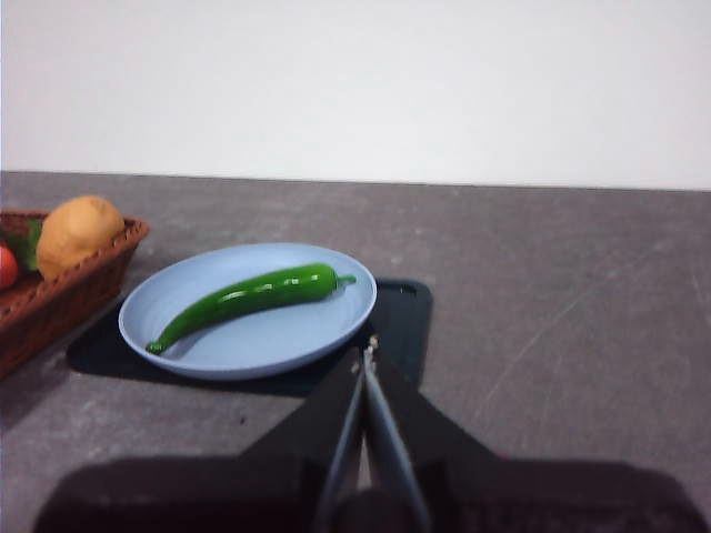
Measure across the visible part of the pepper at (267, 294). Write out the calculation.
Actual size ≈ 14.1 cm
Endpoints: (166, 328), (336, 272)
Apparent size = √((336 − 166)² + (328 − 272)²) = 179 px
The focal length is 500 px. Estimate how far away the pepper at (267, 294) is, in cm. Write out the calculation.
Distance = focal length × actual size ÷ apparent size = 500 × 14.1 ÷ 179 = 39.4 cm
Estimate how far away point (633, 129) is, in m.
0.67
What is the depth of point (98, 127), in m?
0.80
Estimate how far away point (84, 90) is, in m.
0.77
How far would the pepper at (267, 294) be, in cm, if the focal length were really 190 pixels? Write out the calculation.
Distance = focal length × actual size ÷ apparent size = 190 × 14.1 ÷ 179 = 15.0 cm
